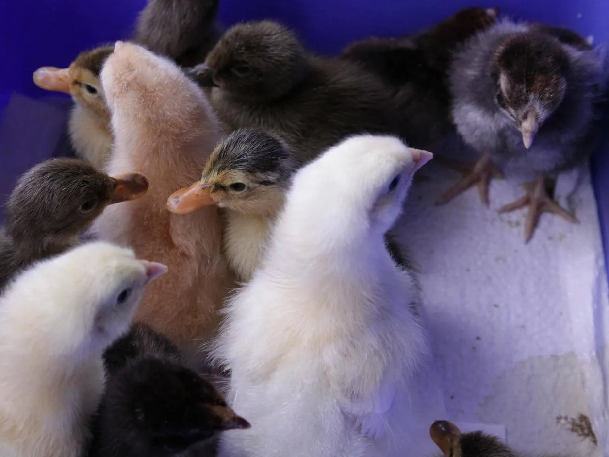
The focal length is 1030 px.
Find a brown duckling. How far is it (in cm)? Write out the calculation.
Pixel: (301, 91)
Opposite edges: (189, 69), (443, 134)
Size in the image = sqrt((443 - 189)**2 + (134 - 69)**2) = 262 px
Actual size ~ 9.5 cm
Depth = focal length * actual size / size in the image = 1030 * 9.5 / 262 = 37.3 cm
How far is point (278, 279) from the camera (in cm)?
29.4
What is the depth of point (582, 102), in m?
0.38
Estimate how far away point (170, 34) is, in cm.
39.0
